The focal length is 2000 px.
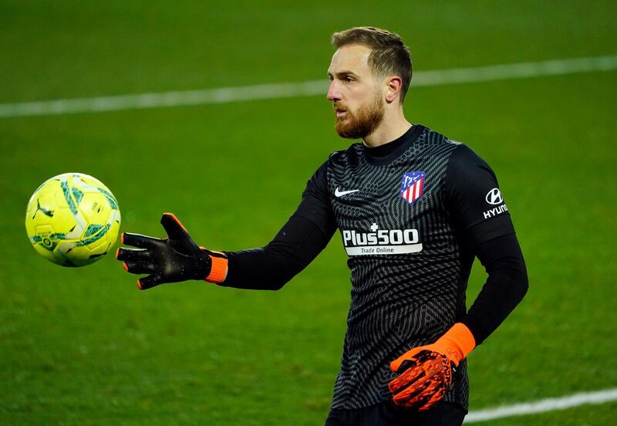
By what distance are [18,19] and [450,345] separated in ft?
106

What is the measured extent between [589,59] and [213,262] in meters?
28.6

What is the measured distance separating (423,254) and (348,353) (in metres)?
0.76

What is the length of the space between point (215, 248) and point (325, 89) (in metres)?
12.9

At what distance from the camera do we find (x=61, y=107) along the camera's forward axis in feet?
109

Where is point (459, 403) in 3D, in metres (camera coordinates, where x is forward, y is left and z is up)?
(9.85, -0.74, -0.94)

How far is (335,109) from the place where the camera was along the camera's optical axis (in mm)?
10320

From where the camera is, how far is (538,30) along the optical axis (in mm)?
41500

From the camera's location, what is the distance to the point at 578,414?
1491 centimetres

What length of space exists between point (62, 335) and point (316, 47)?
71.2 ft

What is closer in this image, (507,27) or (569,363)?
(569,363)

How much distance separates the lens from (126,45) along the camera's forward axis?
3872cm

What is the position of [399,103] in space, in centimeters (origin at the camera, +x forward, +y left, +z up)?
(1045, -47, 57)

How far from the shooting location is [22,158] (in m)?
28.4

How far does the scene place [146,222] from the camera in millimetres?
24141

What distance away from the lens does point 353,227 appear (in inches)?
405

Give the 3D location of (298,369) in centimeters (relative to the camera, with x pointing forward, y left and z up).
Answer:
(1680, 9, -131)

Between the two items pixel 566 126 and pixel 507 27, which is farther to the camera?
pixel 507 27

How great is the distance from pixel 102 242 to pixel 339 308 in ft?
31.0

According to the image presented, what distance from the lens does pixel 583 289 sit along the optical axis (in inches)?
798

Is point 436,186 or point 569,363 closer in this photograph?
point 436,186

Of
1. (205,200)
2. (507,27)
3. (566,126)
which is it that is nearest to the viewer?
(205,200)

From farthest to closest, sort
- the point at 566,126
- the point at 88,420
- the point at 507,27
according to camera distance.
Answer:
the point at 507,27 → the point at 566,126 → the point at 88,420
